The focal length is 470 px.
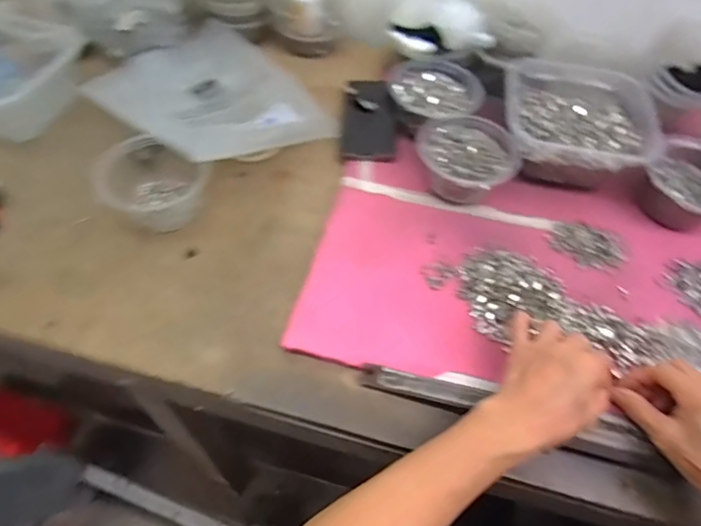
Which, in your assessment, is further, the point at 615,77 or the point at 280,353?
the point at 615,77

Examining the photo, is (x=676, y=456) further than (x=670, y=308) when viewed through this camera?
No

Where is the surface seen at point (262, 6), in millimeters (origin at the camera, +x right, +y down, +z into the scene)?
(-130, -381, 702)

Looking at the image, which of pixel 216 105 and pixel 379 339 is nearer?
pixel 379 339

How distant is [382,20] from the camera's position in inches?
27.20

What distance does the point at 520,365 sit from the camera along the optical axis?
0.40 meters

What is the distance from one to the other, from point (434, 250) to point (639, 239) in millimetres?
244

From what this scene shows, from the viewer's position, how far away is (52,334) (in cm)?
45.2

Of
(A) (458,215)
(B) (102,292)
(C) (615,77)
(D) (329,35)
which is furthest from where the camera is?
(D) (329,35)

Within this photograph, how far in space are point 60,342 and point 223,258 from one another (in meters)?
0.17

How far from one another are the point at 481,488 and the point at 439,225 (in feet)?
0.94

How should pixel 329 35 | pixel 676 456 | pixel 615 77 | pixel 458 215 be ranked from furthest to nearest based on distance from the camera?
pixel 329 35 → pixel 615 77 → pixel 458 215 → pixel 676 456

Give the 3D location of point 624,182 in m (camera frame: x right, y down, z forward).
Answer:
(0.321, -0.095, 0.555)

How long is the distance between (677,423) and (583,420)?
7.9cm

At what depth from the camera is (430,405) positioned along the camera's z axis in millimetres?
432

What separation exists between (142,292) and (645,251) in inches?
21.88

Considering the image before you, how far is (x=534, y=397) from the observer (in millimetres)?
370

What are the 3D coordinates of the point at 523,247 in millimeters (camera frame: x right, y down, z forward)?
(196, -18, 535)

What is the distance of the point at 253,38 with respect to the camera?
730 millimetres

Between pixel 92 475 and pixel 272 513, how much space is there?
1.227 ft

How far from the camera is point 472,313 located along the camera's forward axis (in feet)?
1.59

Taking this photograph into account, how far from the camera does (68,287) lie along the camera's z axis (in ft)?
1.60

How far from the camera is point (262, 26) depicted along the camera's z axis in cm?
71.9
